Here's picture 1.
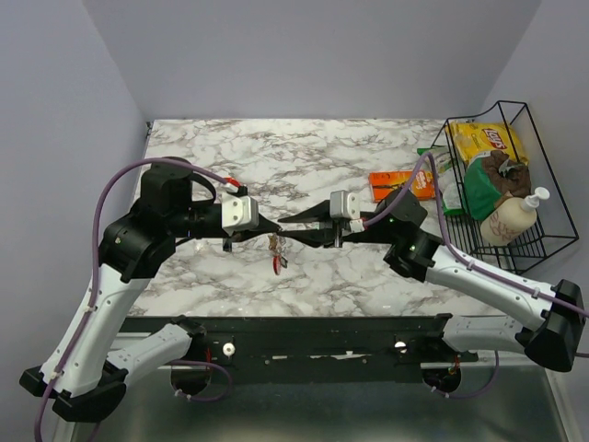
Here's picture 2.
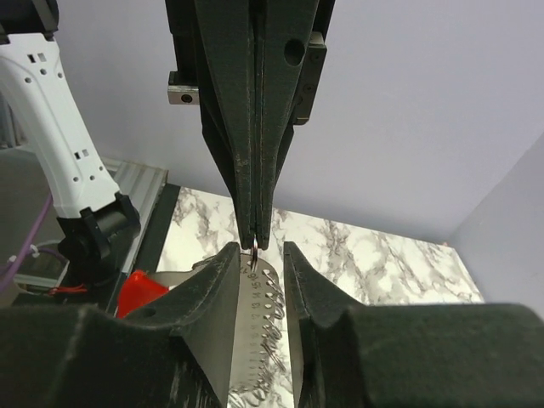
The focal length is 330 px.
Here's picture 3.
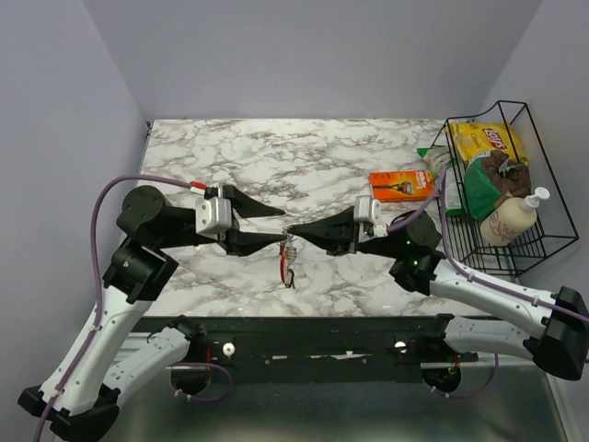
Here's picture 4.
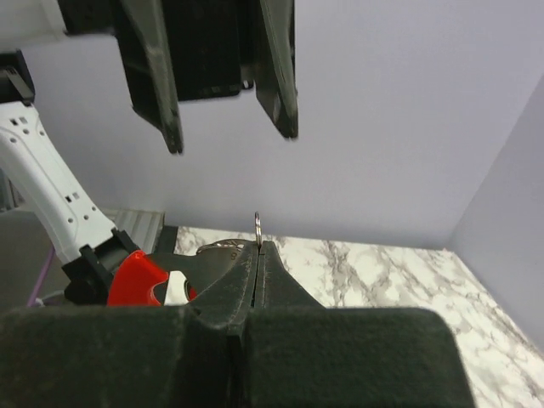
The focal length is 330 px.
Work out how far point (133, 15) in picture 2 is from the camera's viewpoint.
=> ~21.1 inches
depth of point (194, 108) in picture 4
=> ~25.0 inches
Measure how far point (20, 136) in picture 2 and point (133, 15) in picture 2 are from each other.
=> ~13.4 inches
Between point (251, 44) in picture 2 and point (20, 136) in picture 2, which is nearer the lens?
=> point (251, 44) in picture 2
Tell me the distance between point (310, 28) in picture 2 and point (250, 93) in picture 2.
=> ~1.3 inches
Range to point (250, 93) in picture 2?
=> ~5.1 inches
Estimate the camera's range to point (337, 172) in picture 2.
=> ~29.6 inches
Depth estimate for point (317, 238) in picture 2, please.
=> ~28.7 inches
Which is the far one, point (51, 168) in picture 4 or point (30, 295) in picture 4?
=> point (30, 295) in picture 4
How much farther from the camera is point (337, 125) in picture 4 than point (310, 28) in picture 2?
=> 22.2 inches
